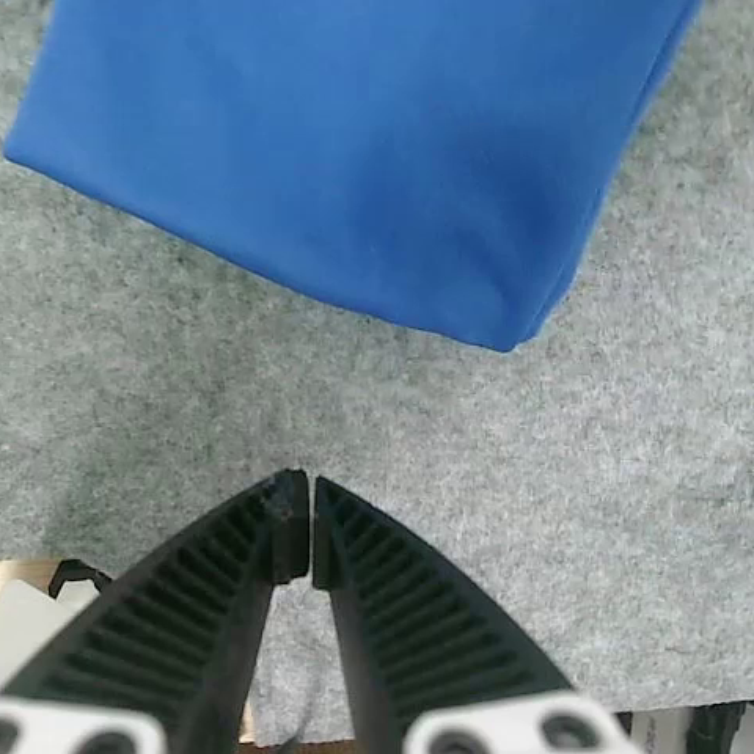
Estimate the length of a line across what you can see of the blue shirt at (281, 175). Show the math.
True size ≈ 13.9 cm
Edges: (49, 175), (611, 175)
Apparent size = 611 − 49 = 562 px
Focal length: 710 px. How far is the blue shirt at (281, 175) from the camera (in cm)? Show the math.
Depth = focal length × true size / apparent size = 710 × 13.9 / 562 = 17.6 cm
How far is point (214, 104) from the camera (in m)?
0.178
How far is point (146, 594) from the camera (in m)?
0.097
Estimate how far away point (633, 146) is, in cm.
23.3
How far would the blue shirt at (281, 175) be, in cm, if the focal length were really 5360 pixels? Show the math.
Depth = focal length × true size / apparent size = 5360 × 13.9 / 562 = 132.6 cm
